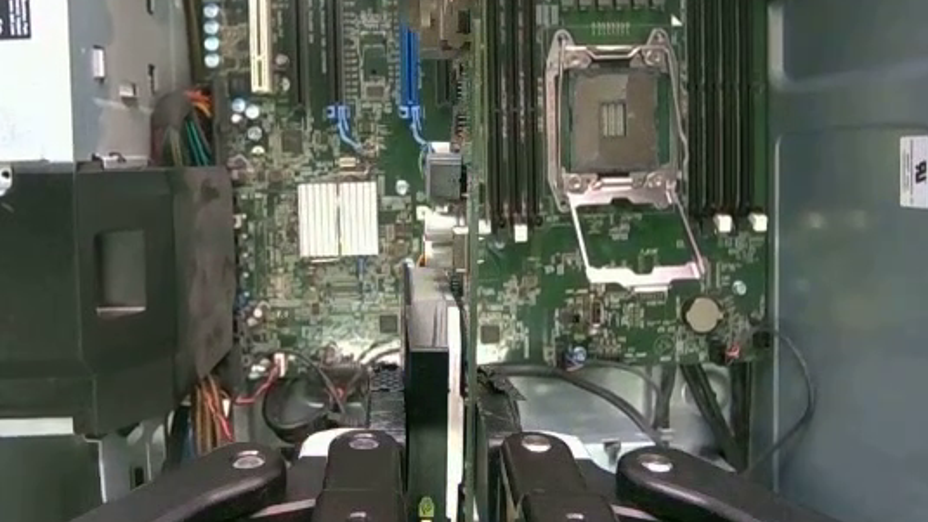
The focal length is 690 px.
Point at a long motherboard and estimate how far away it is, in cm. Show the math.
Position in the image: (607, 54)
Opposite edges: (229, 101), (763, 90)
Span in the image = √((763 − 229)² + (101 − 90)²) = 534 px
Real span ≈ 30.3 cm
Distance from the camera = focal length × real span ÷ span in the image = 690 × 30.3 ÷ 534 = 39.2 cm
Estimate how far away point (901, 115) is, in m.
0.290
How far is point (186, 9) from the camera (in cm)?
37.6
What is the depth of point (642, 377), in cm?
40.2
